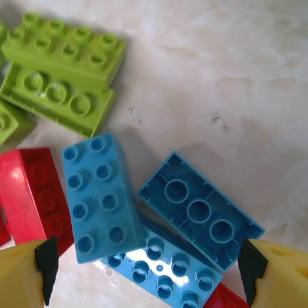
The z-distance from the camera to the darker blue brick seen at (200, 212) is 5 inches.
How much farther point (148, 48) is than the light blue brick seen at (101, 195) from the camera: 1 inch.
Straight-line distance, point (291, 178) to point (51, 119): 6 inches.
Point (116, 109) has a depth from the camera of 6 inches.
